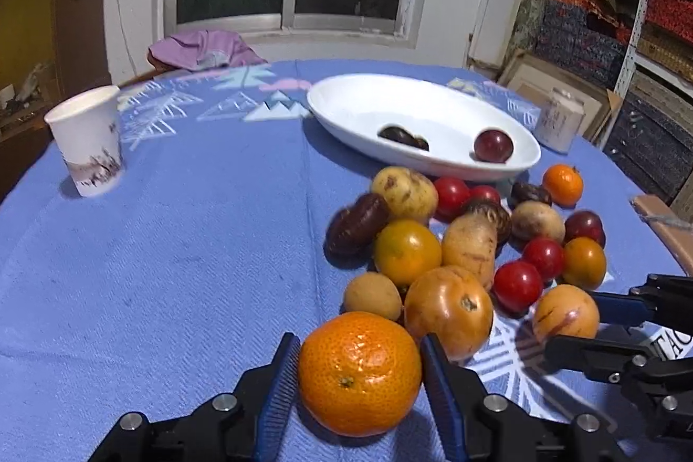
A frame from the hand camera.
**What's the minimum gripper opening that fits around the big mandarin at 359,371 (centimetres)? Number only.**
4.3

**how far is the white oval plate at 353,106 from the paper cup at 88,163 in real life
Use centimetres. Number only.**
28.9

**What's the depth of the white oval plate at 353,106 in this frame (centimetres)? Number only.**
34.8

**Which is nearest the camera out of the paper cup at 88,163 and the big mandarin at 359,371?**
big mandarin

